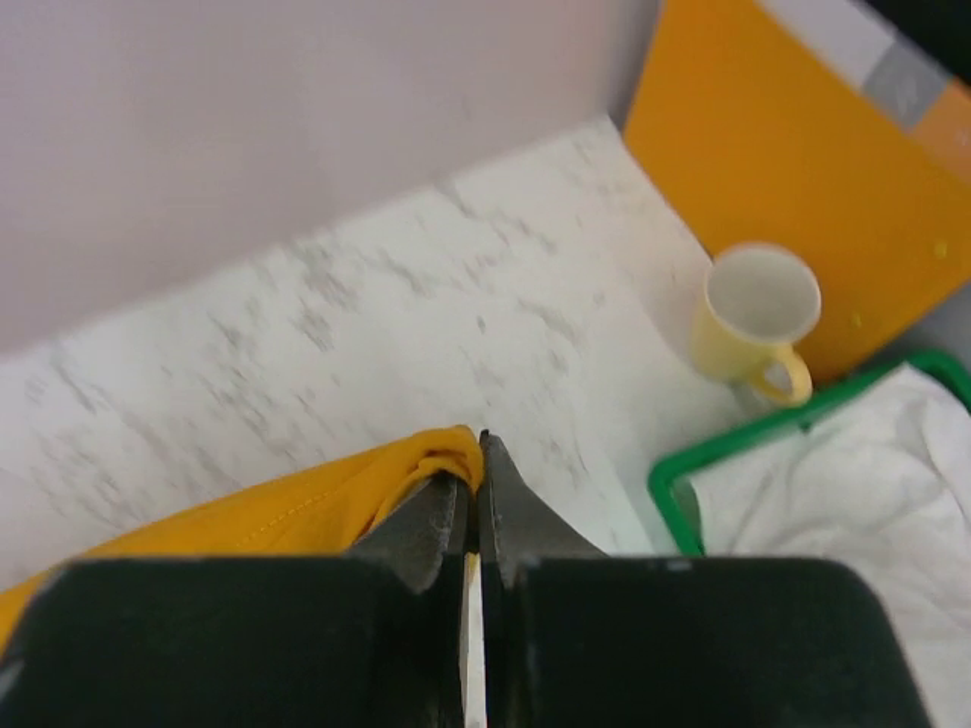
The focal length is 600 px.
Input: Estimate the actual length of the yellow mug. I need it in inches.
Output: I'd put the yellow mug at 4.4 inches.
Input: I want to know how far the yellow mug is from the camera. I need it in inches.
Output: It's roughly 18.3 inches from the lens.
